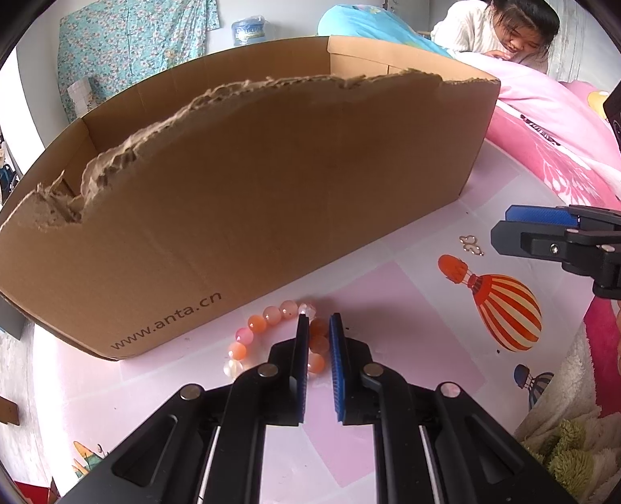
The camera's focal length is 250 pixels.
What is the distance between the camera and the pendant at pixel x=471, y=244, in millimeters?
Looks like 157 millimeters.
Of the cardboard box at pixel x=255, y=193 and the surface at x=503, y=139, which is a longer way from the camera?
That would be the surface at x=503, y=139.
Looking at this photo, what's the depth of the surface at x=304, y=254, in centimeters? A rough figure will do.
13 centimeters.
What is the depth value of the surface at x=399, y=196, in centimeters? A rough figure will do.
Estimated at 14 centimeters.
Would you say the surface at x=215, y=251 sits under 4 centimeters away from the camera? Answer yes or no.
No
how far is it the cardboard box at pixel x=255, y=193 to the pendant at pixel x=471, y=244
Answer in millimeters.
It comes to 157 millimeters.
